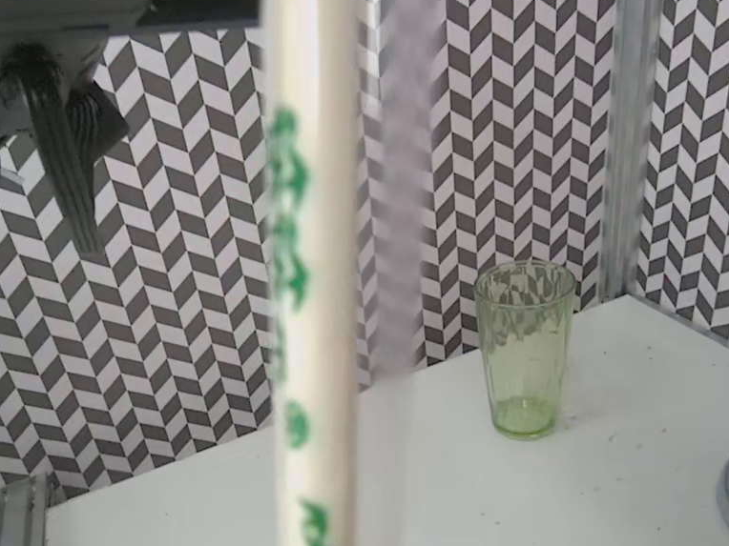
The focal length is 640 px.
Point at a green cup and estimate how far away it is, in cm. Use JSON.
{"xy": [525, 350], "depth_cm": 54.2}
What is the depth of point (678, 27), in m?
0.62
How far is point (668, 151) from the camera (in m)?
0.68
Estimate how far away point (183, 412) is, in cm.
68.7
